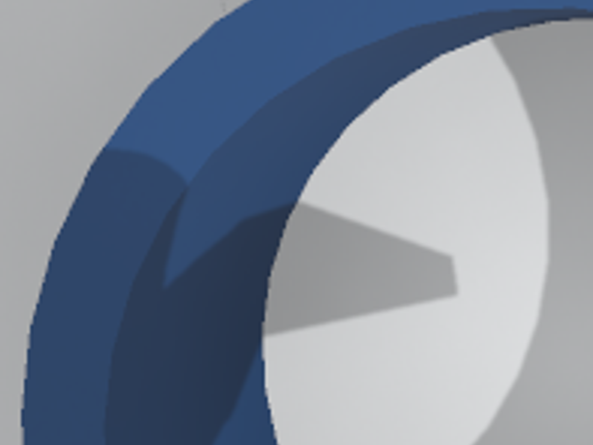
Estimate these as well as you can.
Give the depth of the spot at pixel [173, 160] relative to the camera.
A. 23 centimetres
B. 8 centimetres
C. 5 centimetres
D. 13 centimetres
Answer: D. 13 centimetres
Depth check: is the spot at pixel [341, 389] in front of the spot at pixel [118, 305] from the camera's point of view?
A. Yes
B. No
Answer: B. No
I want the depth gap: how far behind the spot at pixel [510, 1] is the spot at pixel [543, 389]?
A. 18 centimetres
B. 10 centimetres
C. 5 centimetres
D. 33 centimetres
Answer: C. 5 centimetres
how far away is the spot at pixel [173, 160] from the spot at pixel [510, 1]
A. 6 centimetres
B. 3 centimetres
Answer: B. 3 centimetres
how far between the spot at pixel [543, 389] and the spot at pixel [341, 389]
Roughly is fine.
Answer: 2 centimetres
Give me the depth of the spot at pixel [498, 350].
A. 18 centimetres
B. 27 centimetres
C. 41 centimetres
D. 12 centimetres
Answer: A. 18 centimetres
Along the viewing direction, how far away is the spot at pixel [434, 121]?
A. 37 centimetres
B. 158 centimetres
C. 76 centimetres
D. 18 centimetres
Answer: D. 18 centimetres
